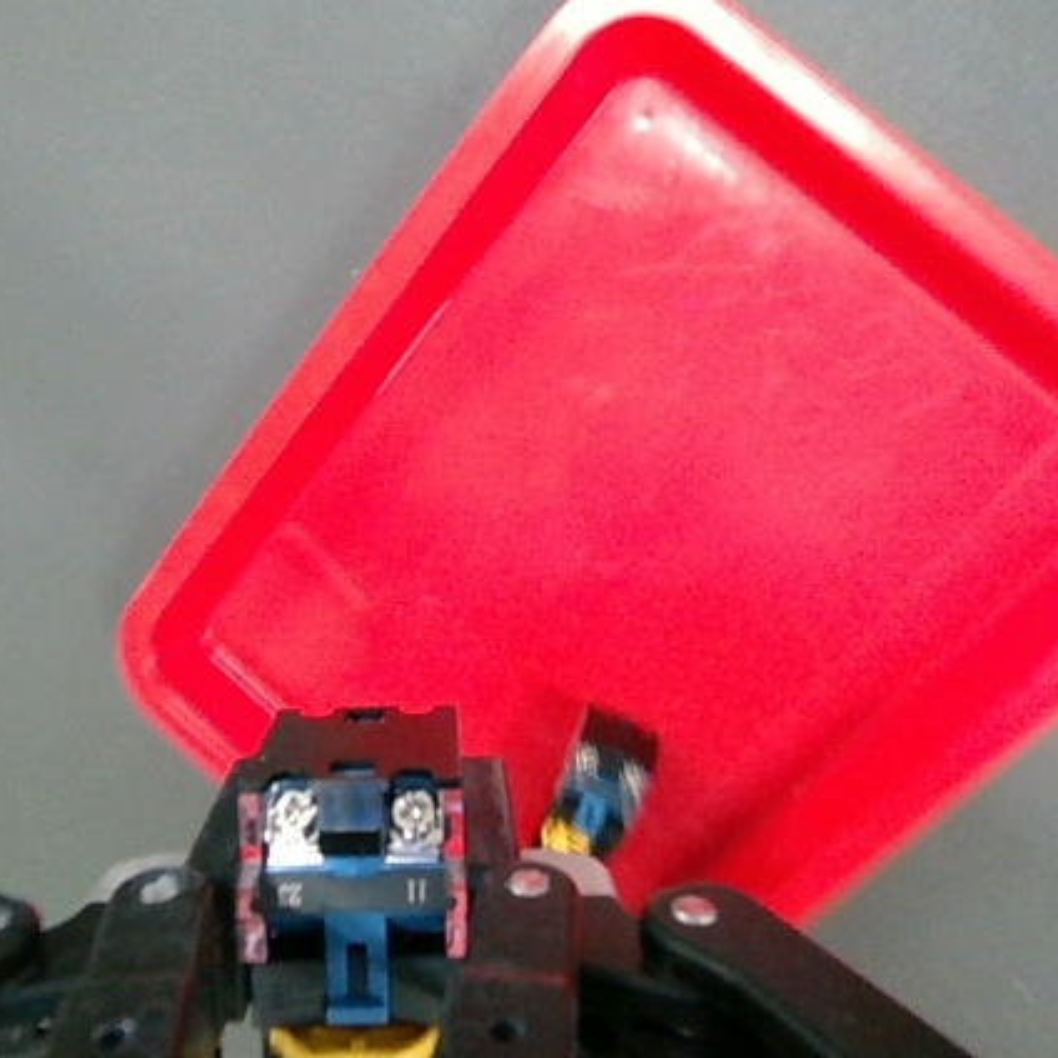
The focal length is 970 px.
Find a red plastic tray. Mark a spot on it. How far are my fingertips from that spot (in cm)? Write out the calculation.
Where the fingertips would meet: at (371, 855), depth ≈ 16.4 cm
Red plastic tray: at (704, 427), depth ≈ 34.2 cm
Forward = object depth - fingertip depth = 34.2 - 16.4 = 17.8 cm
Right of the fingertips ≈ 10.7 cm
Down from the fingertips ≈ -8.4 cm
Straight-line distance = √(forward² + right² + down²) = √(17.8² + 10.7² + (-8.4)²) = 22.4 cm
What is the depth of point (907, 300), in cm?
31.7
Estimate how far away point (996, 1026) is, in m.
0.358
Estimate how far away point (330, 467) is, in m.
0.382
